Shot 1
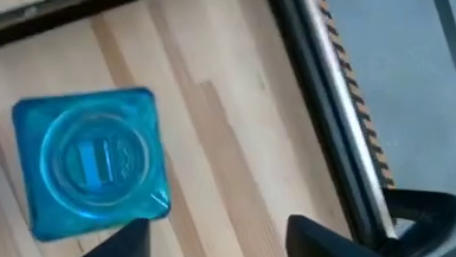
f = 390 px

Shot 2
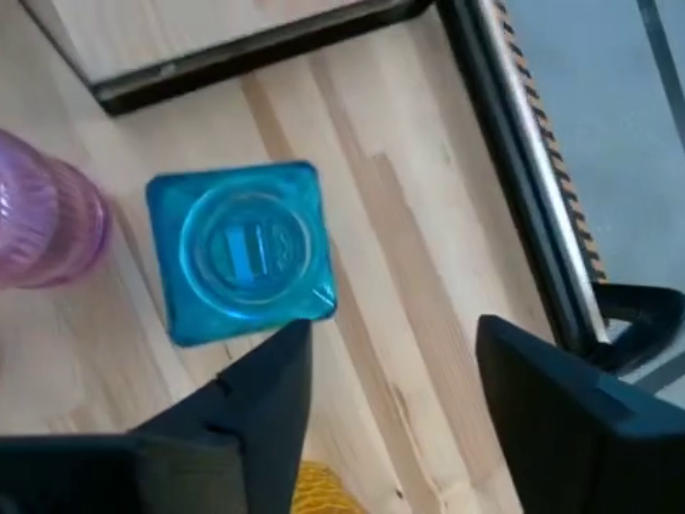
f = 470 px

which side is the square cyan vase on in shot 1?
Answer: Left
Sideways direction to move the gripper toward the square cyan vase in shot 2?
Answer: Left
